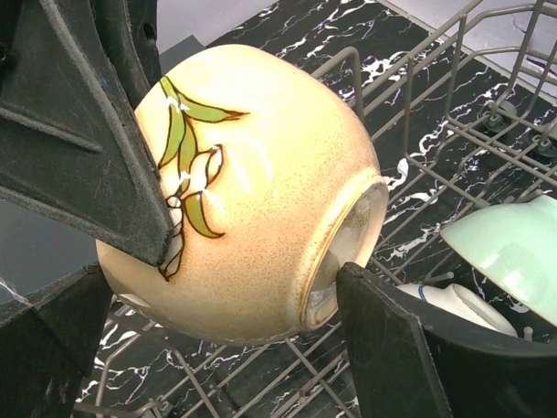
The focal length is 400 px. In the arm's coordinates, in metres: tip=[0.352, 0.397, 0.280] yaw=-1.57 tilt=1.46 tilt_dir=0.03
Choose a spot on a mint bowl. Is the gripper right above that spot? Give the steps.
Mint bowl: at (549, 261)
Spot straight below the gripper: (221, 270)
Error right in the picture: about 0.168 m
Error up in the picture: about 0.043 m
Picture right, in the arm's axes = (cos(yaw), sin(yaw)) = (cos(-1.57), sin(-1.57)) = (0.001, -1.000)
Picture up, in the arm's axes = (-sin(yaw), cos(yaw)) = (1.000, 0.001)
Move = error right * picture right + error up * picture up = 0.168 * (0.001, -1.000) + 0.043 * (1.000, 0.001) = (0.043, -0.168) m
New position = tip + move = (0.352, 0.397) + (0.043, -0.168) = (0.395, 0.229) m
Distance to move = sqrt(0.043^2 + (-0.168)^2) = 0.173 m
Lined up (within 0.02 m)? 0.173 >= 0.02, so no
